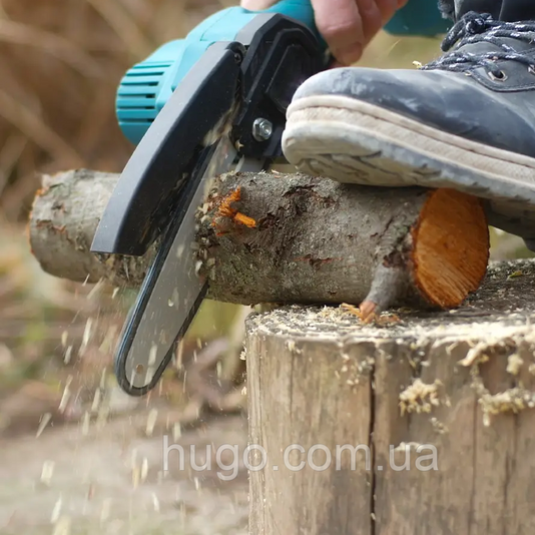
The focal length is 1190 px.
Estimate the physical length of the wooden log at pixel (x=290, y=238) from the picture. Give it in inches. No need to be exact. 11 in
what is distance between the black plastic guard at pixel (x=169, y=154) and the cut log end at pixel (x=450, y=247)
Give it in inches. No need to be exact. 7 in
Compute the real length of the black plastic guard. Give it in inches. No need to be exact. 6 in
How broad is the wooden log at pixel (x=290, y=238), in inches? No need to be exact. 3 in
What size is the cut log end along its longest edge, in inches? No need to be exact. 3 in
